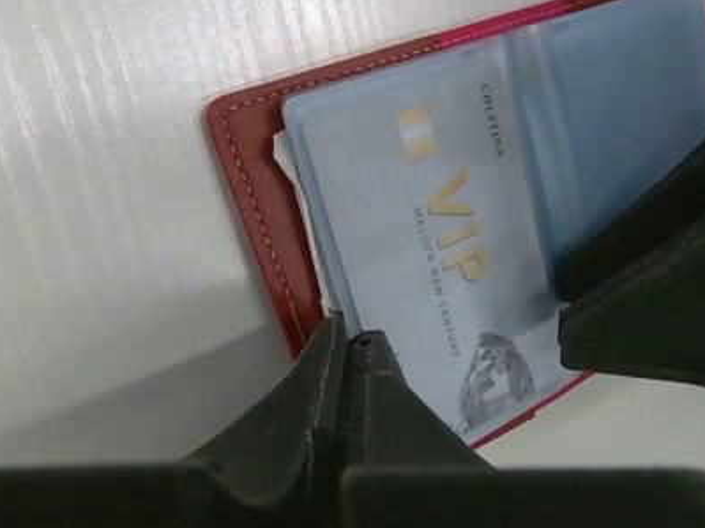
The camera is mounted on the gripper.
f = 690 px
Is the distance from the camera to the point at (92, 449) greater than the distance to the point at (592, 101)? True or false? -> false
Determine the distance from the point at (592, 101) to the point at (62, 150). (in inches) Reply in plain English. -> It comes to 5.0 inches.
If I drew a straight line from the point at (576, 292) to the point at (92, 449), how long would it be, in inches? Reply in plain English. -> Roughly 4.8 inches in a straight line.
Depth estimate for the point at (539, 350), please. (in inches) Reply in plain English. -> 7.1 inches from the camera.
